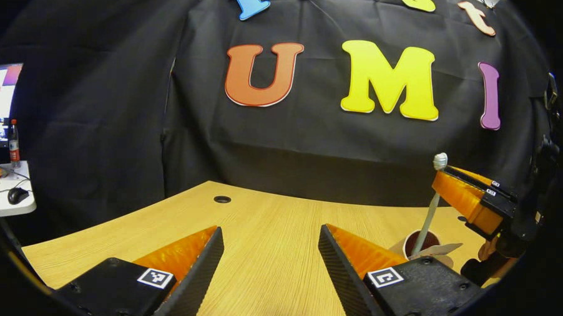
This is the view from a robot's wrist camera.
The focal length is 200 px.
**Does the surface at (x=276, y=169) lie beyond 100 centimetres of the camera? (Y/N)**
N.

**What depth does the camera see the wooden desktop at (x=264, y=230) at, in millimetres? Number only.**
385

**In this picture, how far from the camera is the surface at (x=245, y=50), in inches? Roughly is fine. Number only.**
25

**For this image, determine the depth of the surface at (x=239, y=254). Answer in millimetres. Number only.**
293

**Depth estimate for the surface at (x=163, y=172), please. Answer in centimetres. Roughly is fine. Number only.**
66

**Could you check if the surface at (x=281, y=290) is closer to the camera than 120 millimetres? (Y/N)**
N.

